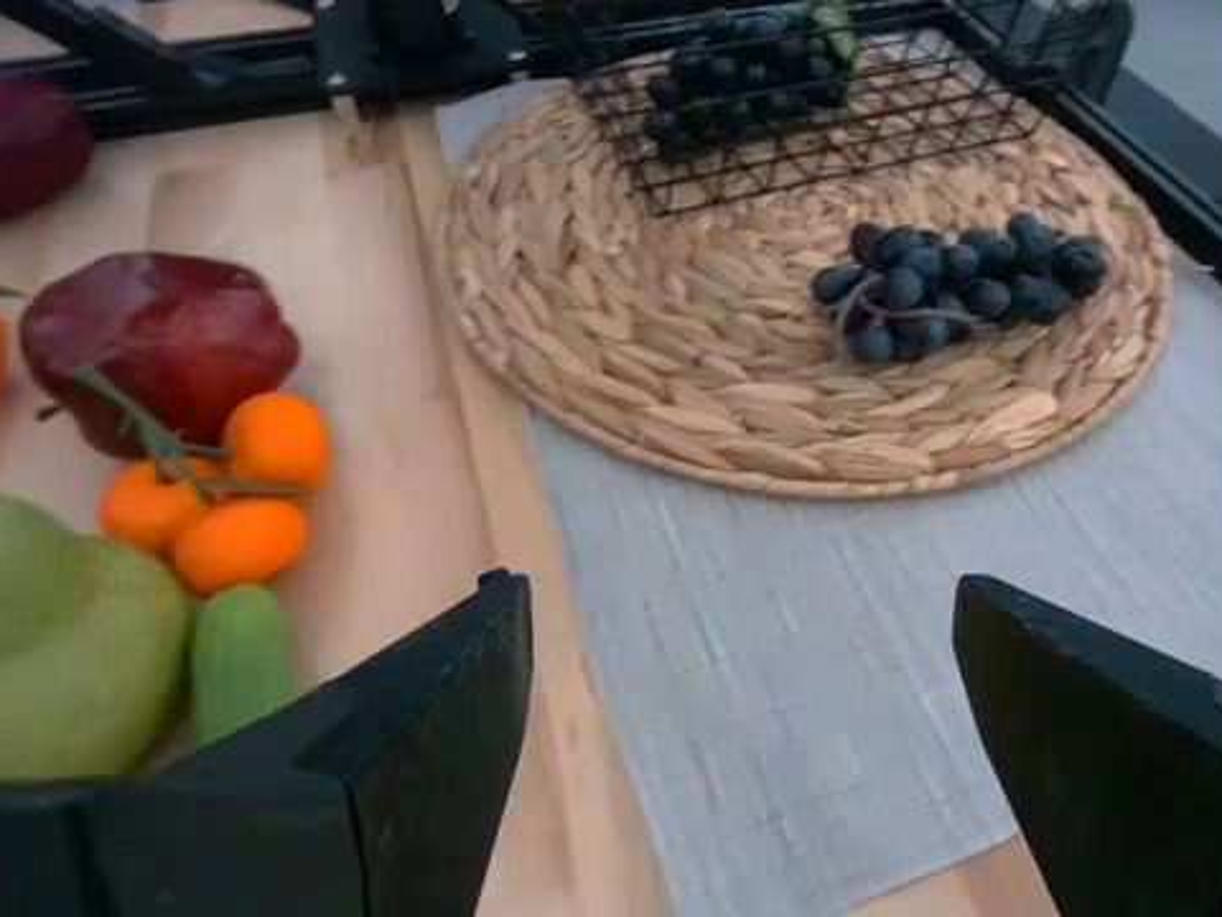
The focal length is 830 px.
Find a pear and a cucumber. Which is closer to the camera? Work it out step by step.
Pear: pixel (31, 658), depth ~ 21.7 cm
Cucumber: pixel (240, 627), depth ~ 25.5 cm
Depths: 21.7 < 25.5
Closer to the camera: pear
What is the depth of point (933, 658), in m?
0.291
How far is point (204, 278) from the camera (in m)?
0.311
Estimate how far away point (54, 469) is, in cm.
33.3
